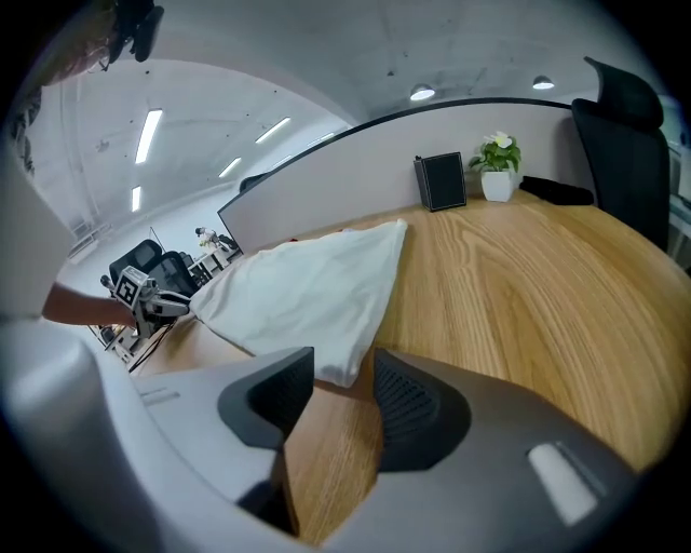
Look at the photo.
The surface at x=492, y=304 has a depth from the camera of eleven centimetres.
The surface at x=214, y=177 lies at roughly four hundred forty-two centimetres from the camera.
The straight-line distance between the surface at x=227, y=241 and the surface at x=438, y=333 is six hundred fifty-two centimetres.
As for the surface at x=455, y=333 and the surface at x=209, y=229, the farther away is the surface at x=209, y=229.
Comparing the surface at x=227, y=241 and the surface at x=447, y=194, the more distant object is the surface at x=227, y=241.
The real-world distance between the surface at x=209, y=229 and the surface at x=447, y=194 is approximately six hundred seven centimetres.
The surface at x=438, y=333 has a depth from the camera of eleven centimetres.
